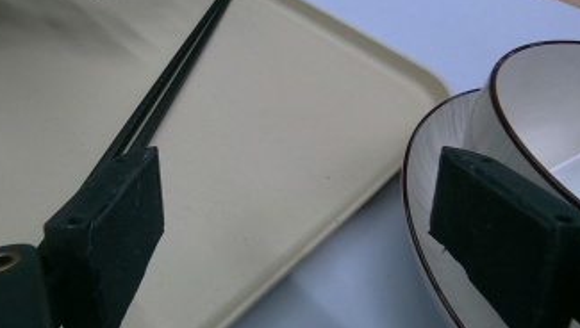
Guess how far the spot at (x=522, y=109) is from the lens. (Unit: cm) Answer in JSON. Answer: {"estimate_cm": 16.6}
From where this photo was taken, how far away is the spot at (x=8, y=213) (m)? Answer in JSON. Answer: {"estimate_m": 0.156}
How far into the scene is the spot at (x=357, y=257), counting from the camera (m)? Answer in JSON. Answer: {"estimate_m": 0.167}
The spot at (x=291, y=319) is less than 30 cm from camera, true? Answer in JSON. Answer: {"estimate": true}
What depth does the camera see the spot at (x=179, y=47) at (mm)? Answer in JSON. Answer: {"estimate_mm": 245}
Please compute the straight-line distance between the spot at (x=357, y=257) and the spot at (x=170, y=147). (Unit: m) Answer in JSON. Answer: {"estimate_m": 0.102}
